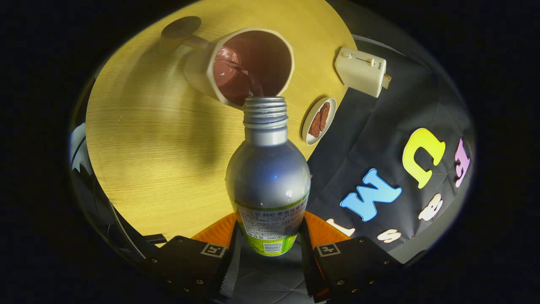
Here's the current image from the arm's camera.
- Please identify which of the bottle @ <268, 177> and point <390, 128> is nearest the camera.
- The bottle @ <268, 177>.
- How far from the camera would you say point <334, 178> is?
- 27.2 inches.
- The bottle @ <268, 177> from point <334, 178>, distance?
- 28.1 inches.
- Straight-line distance, point <390, 128> to point <220, 109>?
- 29.0 inches.
